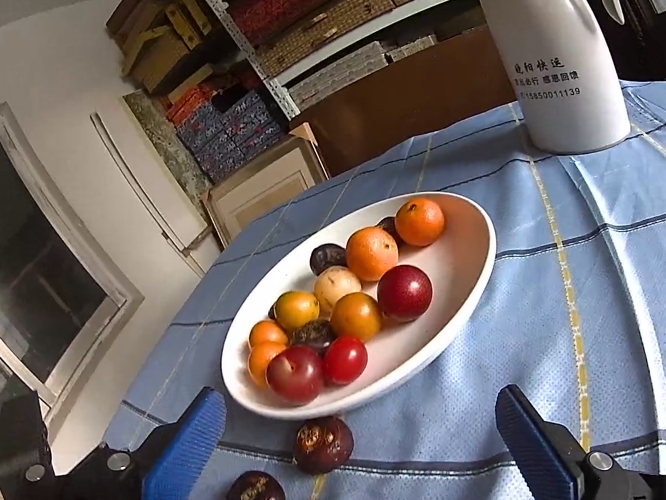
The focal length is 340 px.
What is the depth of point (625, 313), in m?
0.160
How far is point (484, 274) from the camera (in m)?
0.197
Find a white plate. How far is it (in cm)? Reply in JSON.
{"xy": [457, 264], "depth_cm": 26.6}
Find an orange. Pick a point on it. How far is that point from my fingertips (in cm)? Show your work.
Where the fingertips would meet: at (364, 387), depth ≈ 12.9 cm
Orange: at (373, 254), depth ≈ 28.4 cm
Forward = object depth − fingertip depth = 28.4 − 12.9 = 15.5 cm
Right of the fingertips ≈ 0.9 cm
Down from the fingertips ≈ -6.9 cm
Straight-line distance = √(forward² + right² + down²) = √(15.5² + 0.9² + (-6.9)²) = 17.0 cm
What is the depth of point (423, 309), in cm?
23.2
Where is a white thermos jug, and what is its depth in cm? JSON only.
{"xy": [543, 27], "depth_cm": 23.3}
